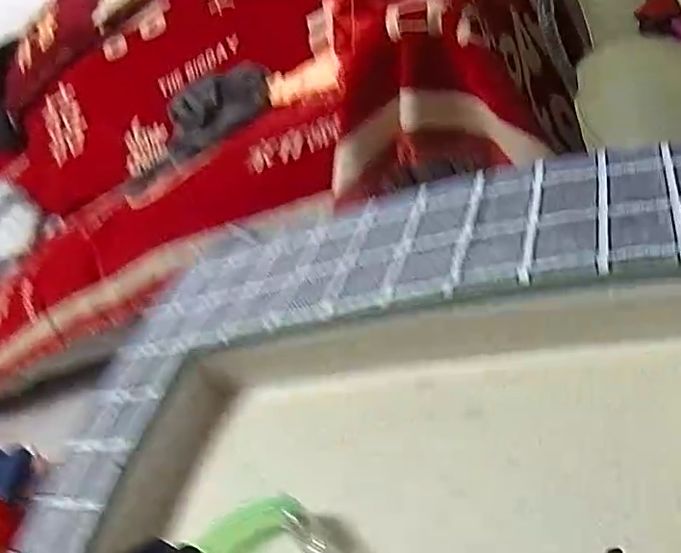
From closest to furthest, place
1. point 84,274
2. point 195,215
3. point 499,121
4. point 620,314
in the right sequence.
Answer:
1. point 620,314
2. point 499,121
3. point 195,215
4. point 84,274

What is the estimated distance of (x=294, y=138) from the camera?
3.526ft

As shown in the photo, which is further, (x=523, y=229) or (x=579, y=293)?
(x=523, y=229)

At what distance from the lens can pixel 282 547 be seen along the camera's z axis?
0.704 ft

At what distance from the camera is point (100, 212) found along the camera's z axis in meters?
1.581

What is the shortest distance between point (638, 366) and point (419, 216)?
7.91 inches

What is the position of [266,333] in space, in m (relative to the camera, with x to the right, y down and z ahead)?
(-0.036, 0.026, 0.290)

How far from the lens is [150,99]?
68.56 inches

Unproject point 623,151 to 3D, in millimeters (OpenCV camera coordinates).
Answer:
(169, -87, 338)

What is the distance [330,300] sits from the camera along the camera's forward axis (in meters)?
0.351

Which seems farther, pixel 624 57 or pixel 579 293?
pixel 624 57

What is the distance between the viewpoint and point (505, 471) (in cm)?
19.2

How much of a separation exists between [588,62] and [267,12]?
1058 millimetres

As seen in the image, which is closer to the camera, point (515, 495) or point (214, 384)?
point (515, 495)

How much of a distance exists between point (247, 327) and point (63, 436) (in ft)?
4.981

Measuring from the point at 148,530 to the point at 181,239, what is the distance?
1.019 metres

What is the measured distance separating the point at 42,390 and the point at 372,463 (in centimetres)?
206.7

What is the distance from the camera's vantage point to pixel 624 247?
26.5 centimetres

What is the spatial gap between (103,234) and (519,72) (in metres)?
1.019

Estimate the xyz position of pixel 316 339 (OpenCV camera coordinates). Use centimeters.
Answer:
(-1.1, 2.8, 27.2)

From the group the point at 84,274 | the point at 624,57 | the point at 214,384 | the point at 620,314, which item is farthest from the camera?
the point at 84,274

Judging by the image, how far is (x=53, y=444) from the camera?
1.604m

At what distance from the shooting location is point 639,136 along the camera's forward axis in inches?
20.01
